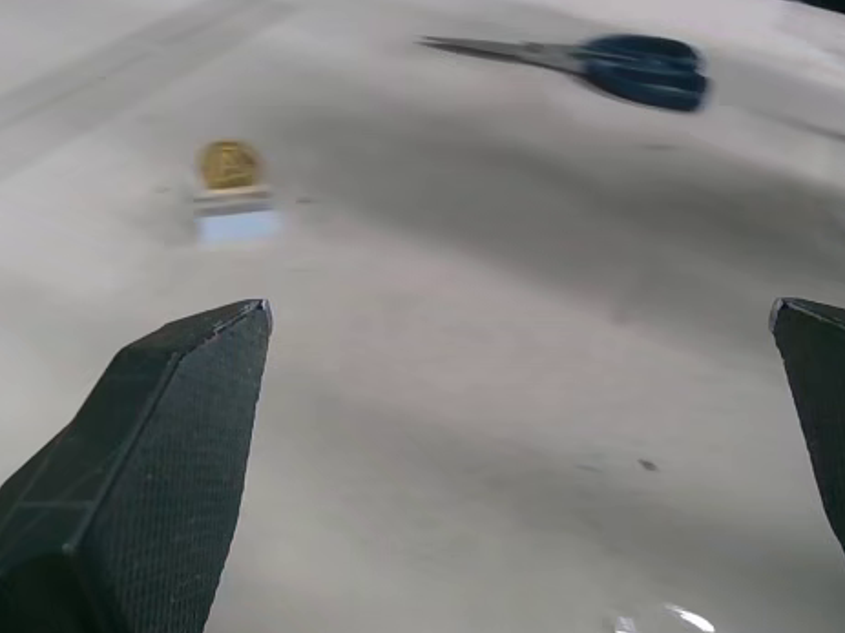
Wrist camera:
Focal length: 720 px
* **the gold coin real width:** 2 cm.
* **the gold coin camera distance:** 28 cm.
